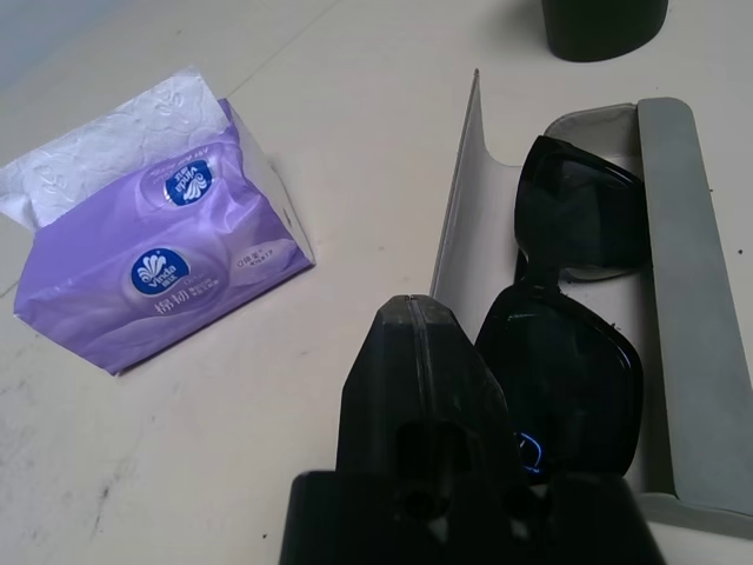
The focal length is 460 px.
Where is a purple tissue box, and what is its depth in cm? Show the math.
Location: (190, 236)
Opposite edges: (106, 186), (203, 325)
Apparent size = sqrt((203 - 106)^2 + (325 - 186)^2) = 169 px
True size: about 7.8 cm
Distance from the camera = focal length * true size / apparent size = 460 * 7.8 / 169 = 21.2 cm
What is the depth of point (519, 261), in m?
0.17
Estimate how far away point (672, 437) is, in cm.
11.0
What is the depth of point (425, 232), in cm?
21.9
